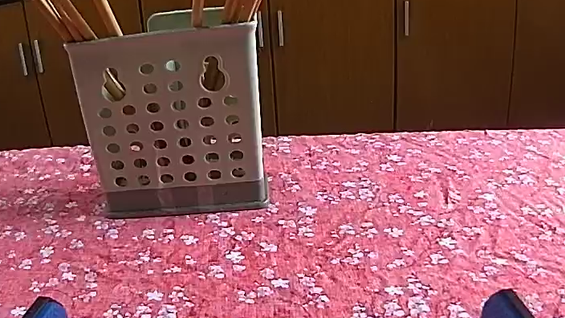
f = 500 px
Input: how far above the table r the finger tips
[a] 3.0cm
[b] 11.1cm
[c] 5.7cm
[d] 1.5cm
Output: b
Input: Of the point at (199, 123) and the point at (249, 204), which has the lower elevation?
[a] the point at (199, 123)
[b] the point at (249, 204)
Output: b
